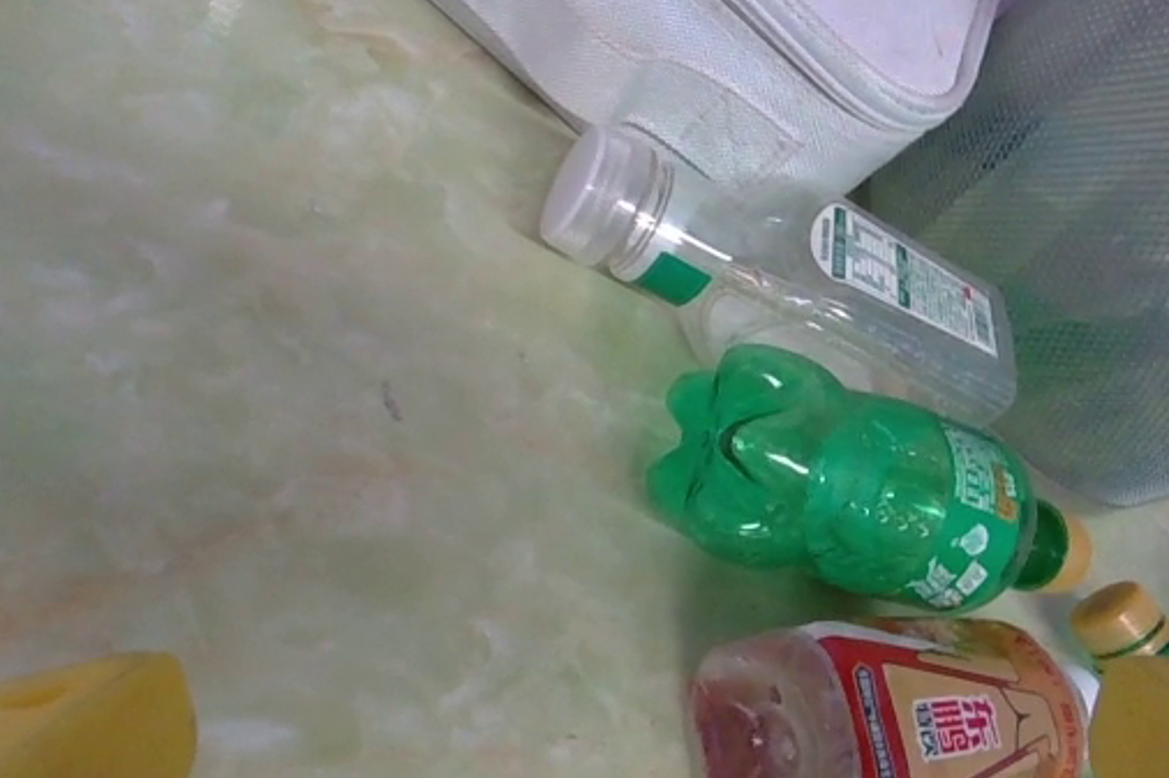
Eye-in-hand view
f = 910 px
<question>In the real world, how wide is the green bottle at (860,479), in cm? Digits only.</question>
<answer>5.5</answer>
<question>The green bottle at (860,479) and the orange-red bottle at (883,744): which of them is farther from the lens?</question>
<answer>green bottle</answer>
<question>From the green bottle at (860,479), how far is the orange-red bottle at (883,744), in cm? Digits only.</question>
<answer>6.8</answer>
